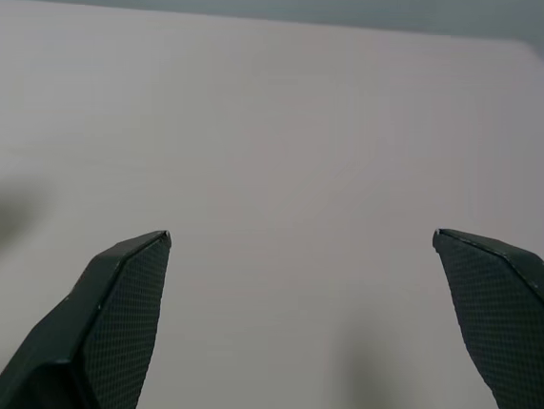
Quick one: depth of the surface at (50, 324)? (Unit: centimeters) 6.0 centimetres.
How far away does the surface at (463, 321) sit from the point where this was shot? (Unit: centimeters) 8.9 centimetres.
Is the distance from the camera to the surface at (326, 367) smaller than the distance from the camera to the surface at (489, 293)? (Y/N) N.
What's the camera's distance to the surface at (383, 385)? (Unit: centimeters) 14.4 centimetres.
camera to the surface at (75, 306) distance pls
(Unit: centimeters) 6.3 centimetres.
